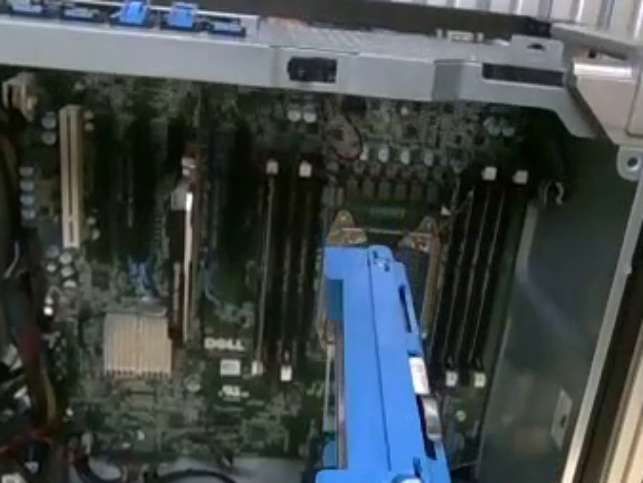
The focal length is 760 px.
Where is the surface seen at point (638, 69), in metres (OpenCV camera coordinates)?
(0.135, -0.073, 0.320)

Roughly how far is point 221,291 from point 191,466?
0.148 m

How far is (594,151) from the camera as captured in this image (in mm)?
394

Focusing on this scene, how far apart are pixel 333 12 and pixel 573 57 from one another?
0.549 feet

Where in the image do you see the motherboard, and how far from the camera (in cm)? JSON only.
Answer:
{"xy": [215, 278], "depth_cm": 49.7}

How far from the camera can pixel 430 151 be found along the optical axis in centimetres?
47.7

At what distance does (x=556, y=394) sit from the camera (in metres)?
0.432

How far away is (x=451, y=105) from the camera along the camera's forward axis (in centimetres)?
46.7

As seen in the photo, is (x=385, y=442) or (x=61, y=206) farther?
(x=61, y=206)

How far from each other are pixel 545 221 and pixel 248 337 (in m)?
0.210

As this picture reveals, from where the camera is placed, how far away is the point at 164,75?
0.302 meters

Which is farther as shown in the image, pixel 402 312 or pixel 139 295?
pixel 139 295

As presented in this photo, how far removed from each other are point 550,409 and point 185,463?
0.886ft

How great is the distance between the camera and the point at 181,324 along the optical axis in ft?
1.413

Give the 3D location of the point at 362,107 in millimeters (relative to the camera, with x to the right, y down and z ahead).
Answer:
(25, -81, 461)

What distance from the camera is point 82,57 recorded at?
298mm

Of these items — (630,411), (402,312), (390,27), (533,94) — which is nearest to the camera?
(402,312)

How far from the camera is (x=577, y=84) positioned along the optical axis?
1.053 ft
